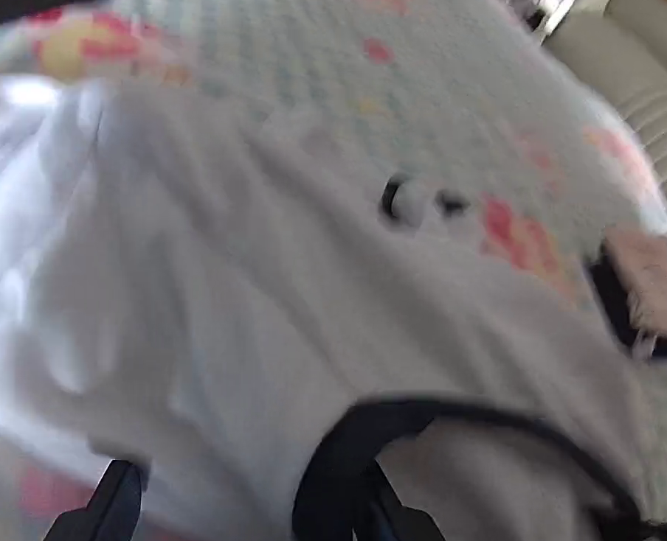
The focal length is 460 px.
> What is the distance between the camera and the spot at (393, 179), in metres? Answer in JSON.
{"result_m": 0.32}
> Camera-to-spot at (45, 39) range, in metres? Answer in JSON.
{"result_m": 0.25}
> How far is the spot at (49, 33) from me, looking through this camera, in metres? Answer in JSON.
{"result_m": 0.25}
